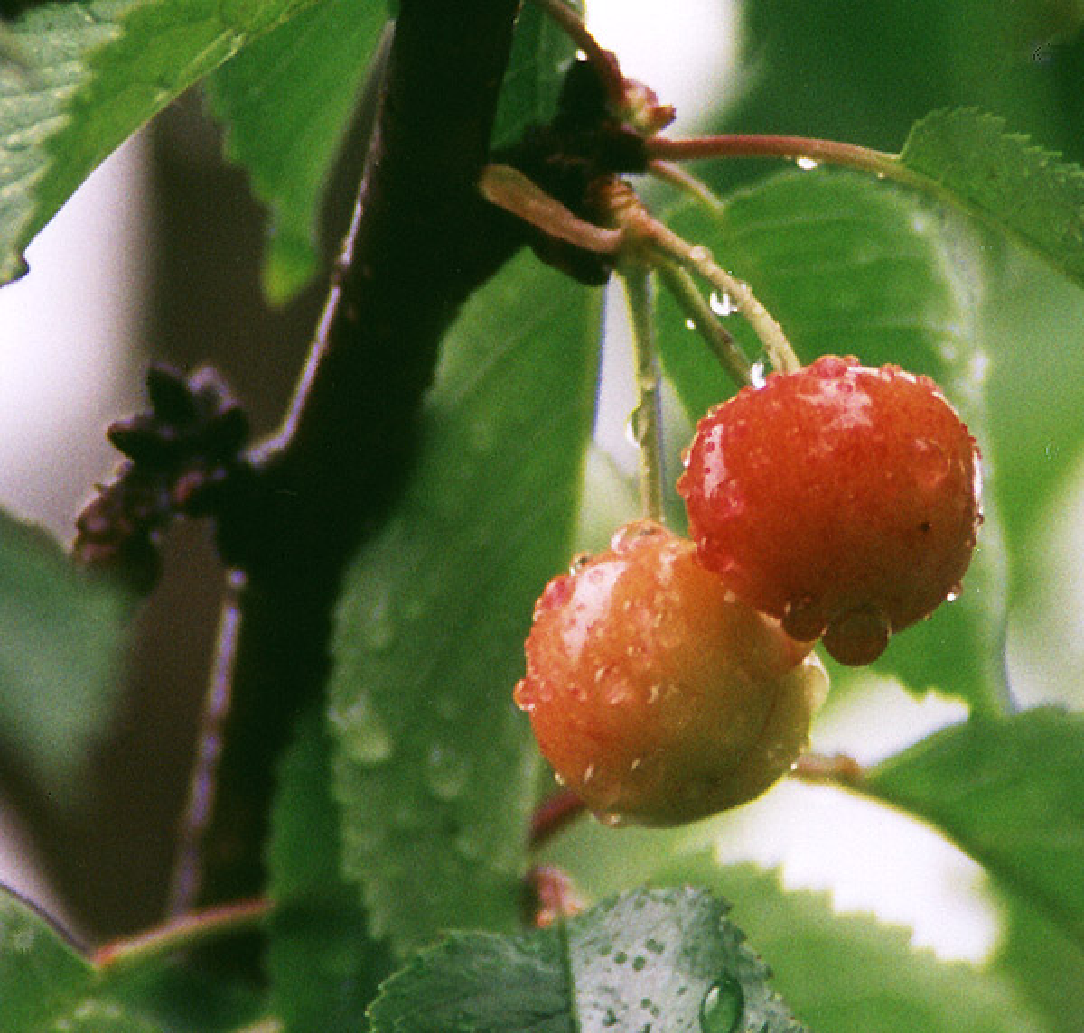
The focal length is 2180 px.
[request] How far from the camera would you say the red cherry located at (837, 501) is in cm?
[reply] 13.1 cm.
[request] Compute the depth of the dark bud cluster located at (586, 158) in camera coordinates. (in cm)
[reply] 15.3 cm.
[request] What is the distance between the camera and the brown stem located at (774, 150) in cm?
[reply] 15.7 cm.
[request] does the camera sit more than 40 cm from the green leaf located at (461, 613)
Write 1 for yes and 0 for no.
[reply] 0
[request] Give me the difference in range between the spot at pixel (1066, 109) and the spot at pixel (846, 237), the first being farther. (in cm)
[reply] 3.4 cm.
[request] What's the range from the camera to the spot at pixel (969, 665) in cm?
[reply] 17.7 cm.
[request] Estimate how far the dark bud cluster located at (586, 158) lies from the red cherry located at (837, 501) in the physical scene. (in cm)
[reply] 3.6 cm.
